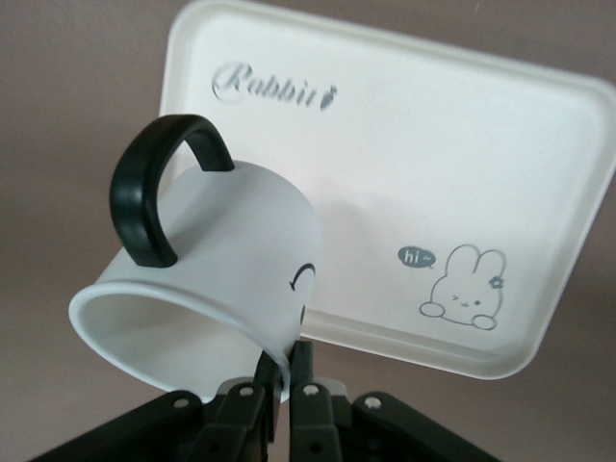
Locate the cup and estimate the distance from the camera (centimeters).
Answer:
[231, 279], 13.5 centimeters

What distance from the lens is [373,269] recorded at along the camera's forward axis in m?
0.282

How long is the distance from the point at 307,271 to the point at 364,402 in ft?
0.251

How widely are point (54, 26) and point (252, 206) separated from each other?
234 millimetres

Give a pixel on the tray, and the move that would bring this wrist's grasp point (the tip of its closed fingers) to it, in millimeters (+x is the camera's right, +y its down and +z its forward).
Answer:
(462, 164), offset (116, -112, 94)

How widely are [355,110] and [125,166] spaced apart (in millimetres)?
177

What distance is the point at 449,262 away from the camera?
0.276 m

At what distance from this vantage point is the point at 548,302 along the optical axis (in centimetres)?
27.7

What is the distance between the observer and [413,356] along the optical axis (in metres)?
0.291

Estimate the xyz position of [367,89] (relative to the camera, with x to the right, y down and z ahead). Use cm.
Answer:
(3.8, -9.9, 25.2)

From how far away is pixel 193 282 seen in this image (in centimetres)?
12.8

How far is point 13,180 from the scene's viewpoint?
11.60 inches

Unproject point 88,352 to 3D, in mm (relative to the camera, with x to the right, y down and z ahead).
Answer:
(-196, 104, 326)

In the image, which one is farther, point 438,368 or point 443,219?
point 438,368

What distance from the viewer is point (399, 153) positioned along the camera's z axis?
0.854ft

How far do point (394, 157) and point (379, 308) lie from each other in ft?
0.378

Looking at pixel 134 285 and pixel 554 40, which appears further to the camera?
pixel 554 40

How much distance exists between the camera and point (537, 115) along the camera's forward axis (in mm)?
246

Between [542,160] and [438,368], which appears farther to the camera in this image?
[438,368]
